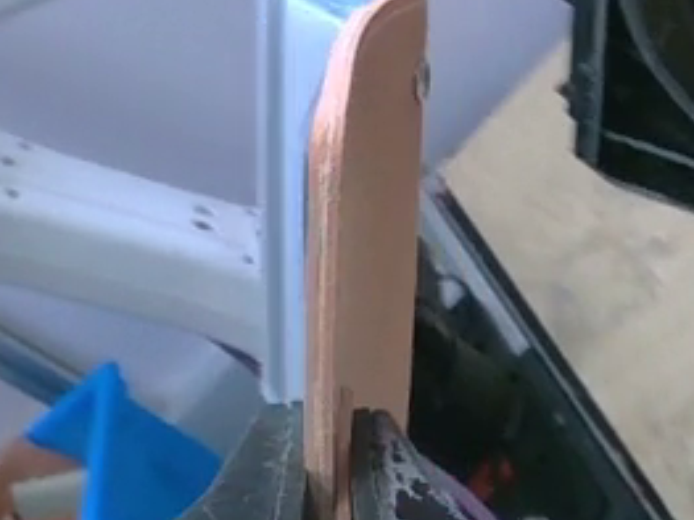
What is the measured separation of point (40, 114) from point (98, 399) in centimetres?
19.9

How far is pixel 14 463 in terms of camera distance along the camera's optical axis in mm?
782

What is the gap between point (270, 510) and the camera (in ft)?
0.33

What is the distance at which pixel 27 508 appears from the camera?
2.508ft

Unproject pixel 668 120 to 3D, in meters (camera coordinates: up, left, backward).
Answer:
(0.044, -0.100, -0.355)

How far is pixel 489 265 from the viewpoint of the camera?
2.384 ft

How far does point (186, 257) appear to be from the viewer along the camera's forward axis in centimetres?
51.2

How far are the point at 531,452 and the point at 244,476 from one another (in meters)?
0.51

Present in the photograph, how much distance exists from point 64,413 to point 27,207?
309 millimetres

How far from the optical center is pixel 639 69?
0.34 m

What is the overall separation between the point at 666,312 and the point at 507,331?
111mm

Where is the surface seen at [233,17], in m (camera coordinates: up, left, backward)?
(0.166, 0.078, -0.782)

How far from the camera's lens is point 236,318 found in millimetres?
531

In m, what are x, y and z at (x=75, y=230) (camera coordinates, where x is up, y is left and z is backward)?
(0.013, 0.118, -0.499)

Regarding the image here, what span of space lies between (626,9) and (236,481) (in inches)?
9.67

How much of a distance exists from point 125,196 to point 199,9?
0.29m

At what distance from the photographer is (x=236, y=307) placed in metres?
0.53

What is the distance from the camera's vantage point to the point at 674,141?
14.18 inches
